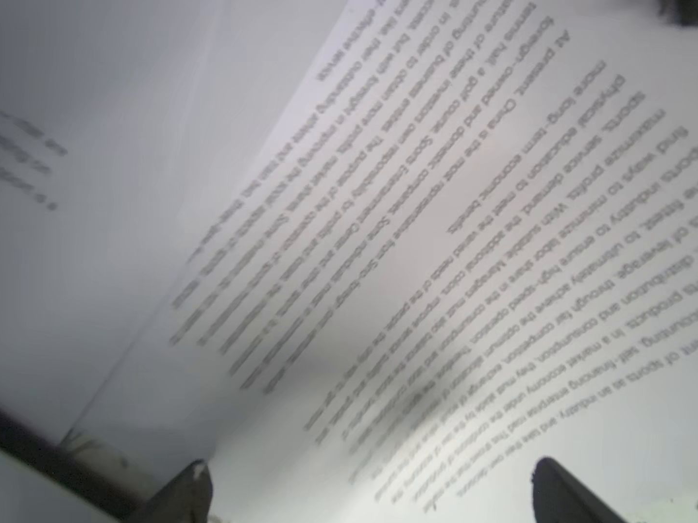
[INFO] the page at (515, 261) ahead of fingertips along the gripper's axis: 5 centimeters.
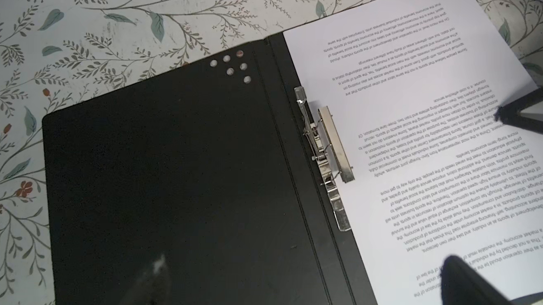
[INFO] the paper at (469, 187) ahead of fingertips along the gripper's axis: 14 centimeters.
